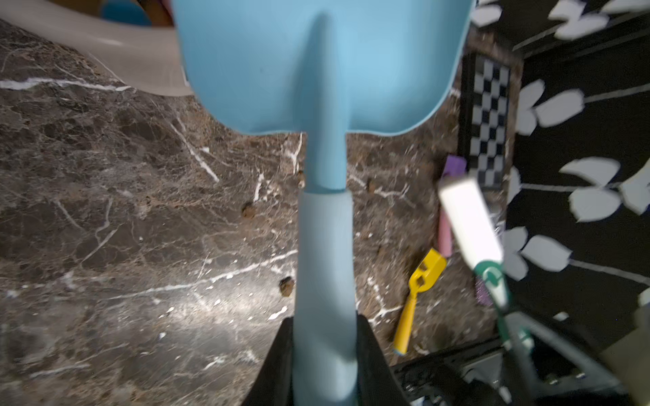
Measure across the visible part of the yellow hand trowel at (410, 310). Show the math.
Actual size ≈ 20.0 cm
Edge pixels: (393, 347), (437, 252)
Size in the image = √((437 - 393)² + (347 - 252)²) = 105 px
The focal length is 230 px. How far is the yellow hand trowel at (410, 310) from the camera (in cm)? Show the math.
Distance from the camera = focal length · actual size / size in the image = 230 · 20.0 / 105 = 43.8 cm
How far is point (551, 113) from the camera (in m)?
0.619
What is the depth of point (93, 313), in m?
0.259
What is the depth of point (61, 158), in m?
0.239
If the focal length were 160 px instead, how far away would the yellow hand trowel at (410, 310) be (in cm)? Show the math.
Distance from the camera = focal length · actual size / size in the image = 160 · 20.0 / 105 = 30.5 cm
